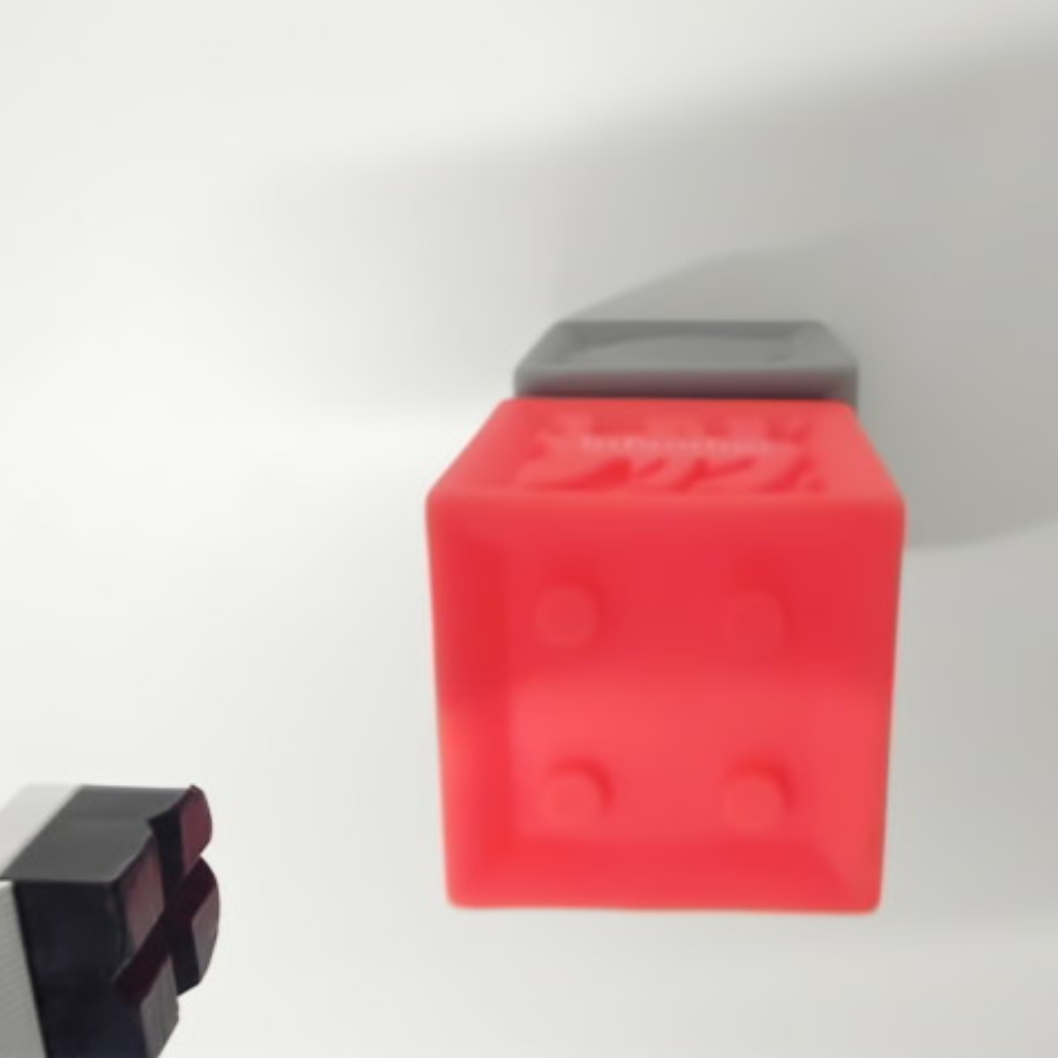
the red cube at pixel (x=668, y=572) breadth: 5.3 centimetres.
